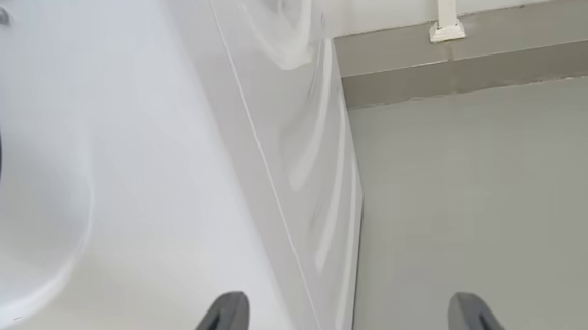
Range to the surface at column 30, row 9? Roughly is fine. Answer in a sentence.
The range from the camera to the surface at column 30, row 9 is 27 cm.
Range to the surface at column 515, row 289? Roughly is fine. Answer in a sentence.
The range from the camera to the surface at column 515, row 289 is 57 cm.
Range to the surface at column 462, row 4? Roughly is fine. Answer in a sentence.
The range from the camera to the surface at column 462, row 4 is 106 cm.
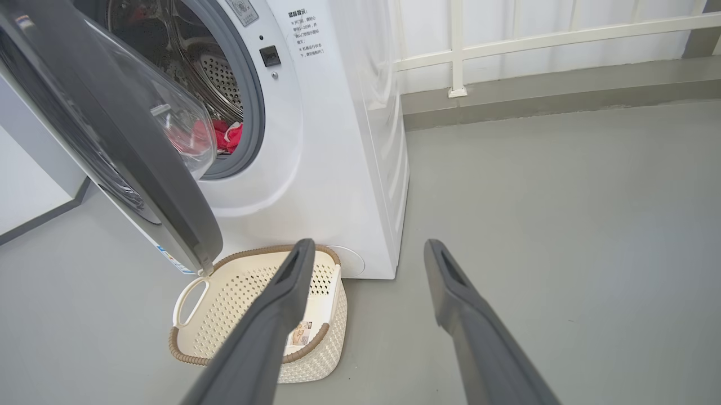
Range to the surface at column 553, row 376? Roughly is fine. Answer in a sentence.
The range from the camera to the surface at column 553, row 376 is 39 cm.
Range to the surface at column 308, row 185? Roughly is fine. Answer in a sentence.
The range from the camera to the surface at column 308, row 185 is 44 cm.
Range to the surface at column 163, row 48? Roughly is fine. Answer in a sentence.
The range from the camera to the surface at column 163, row 48 is 61 cm.
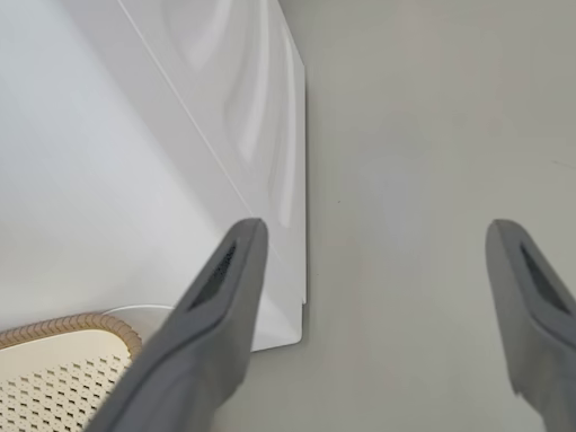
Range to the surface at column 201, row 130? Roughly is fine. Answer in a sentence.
The range from the camera to the surface at column 201, row 130 is 37 cm.
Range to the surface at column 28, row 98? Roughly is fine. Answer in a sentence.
The range from the camera to the surface at column 28, row 98 is 29 cm.
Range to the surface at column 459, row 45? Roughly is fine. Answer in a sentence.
The range from the camera to the surface at column 459, row 45 is 68 cm.
